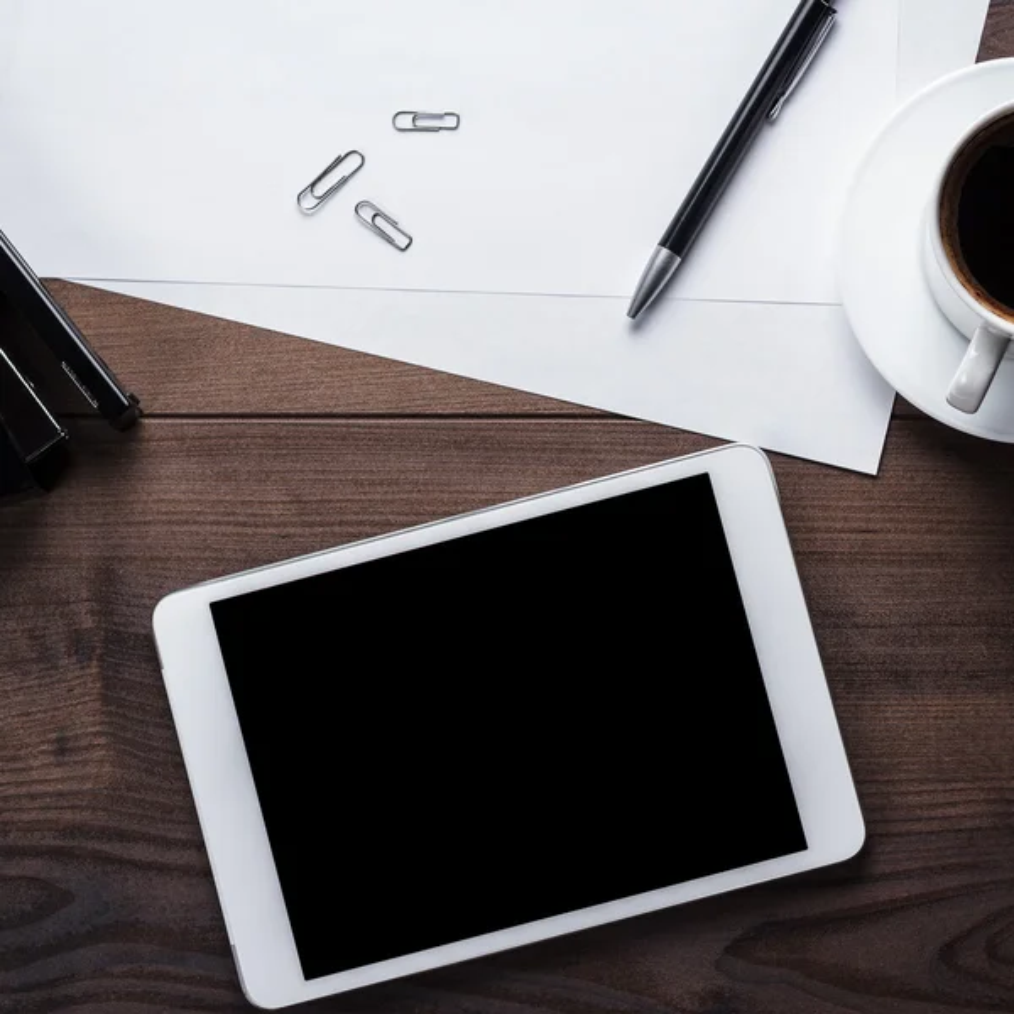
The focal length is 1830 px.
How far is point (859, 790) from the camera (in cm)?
58.5
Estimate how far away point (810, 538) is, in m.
0.59
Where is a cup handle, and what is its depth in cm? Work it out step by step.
Position in the image: (977, 369)
Edge pixels: (959, 411), (996, 332)
Size in the image = sqrt((996 - 959)^2 + (411 - 332)^2) = 87 px
True size: about 2.5 cm
Depth = focal length * true size / size in the image = 1830 * 2.5 / 87 = 52.6 cm
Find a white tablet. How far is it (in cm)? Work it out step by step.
Position in the image: (504, 729)
Edge pixels: (200, 810), (813, 643)
Size in the image = sqrt((813 - 200)^2 + (810 - 643)^2) = 635 px
True size: about 19.9 cm
Depth = focal length * true size / size in the image = 1830 * 19.9 / 635 = 57.3 cm
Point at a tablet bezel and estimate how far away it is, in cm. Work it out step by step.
Position in the image: (239, 790)
Edge pixels: (198, 810), (812, 643)
Size in the image = sqrt((812 - 198)^2 + (810 - 643)^2) = 636 px
True size: about 20.1 cm
Depth = focal length * true size / size in the image = 1830 * 20.1 / 636 = 57.8 cm
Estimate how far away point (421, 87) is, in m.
0.59
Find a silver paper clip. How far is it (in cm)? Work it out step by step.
Position in the image: (313, 191)
Edge pixels: (299, 208), (362, 154)
Size in the image = sqrt((362 - 299)^2 + (208 - 154)^2) = 83 px
True size: about 2.7 cm
Depth = focal length * true size / size in the image = 1830 * 2.7 / 83 = 59.5 cm
